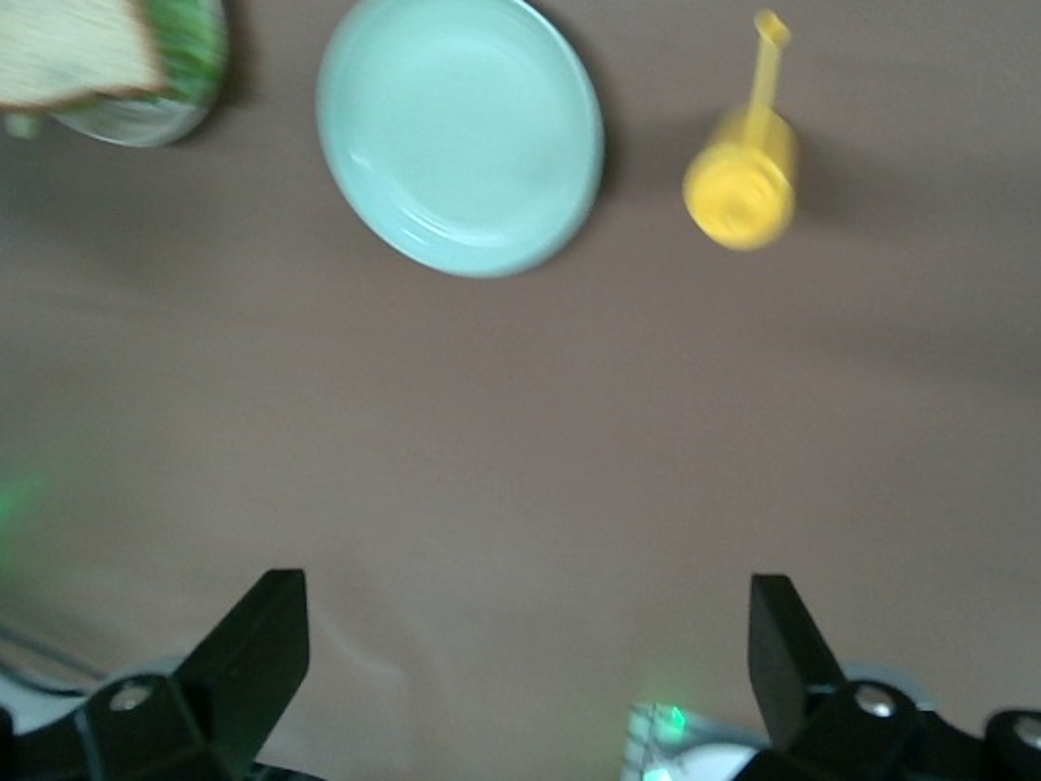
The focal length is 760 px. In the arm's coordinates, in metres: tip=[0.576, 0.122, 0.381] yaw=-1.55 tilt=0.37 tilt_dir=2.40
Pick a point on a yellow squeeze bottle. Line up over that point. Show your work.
Yellow squeeze bottle: at (739, 184)
Going straight down, the gripper lands at: (711, 198)
Gap right in the picture: about 0.025 m
Gap up in the picture: about 0.041 m
Picture right, in the arm's axes = (cos(yaw), sin(yaw)) = (cos(-1.55), sin(-1.55)) = (0.021, -1.000)
Picture up, in the arm's axes = (-sin(yaw), cos(yaw)) = (1.000, 0.021)
Move = gap right * picture right + gap up * picture up = 0.025 * (0.021, -1.000) + 0.041 * (1.000, 0.021) = (0.042, -0.024) m
New position = tip + move = (0.576, 0.122) + (0.042, -0.024) = (0.618, 0.098) m
Length of the move = sqrt(0.042^2 + (-0.024)^2) = 0.048 m
Lined up to begin with (within 0.02 m)? 0.048 >= 0.02, so no
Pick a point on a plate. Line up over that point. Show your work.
Plate: at (456, 106)
Going straight down, the gripper lands at: (711, 198)
Gap right in the picture: about -0.178 m
Gap up in the picture: about 0.057 m
Picture right, in the arm's axes = (cos(yaw), sin(yaw)) = (cos(-1.55), sin(-1.55)) = (0.021, -1.000)
Picture up, in the arm's axes = (-sin(yaw), cos(yaw)) = (1.000, 0.021)
Move = gap right * picture right + gap up * picture up = -0.178 * (0.021, -1.000) + 0.057 * (1.000, 0.021) = (0.053, 0.179) m
New position = tip + move = (0.576, 0.122) + (0.053, 0.179) = (0.629, 0.301) m
Length of the move = sqrt(0.053^2 + 0.179^2) = 0.187 m
Lined up to begin with (within 0.02 m)? 0.187 >= 0.02, so no
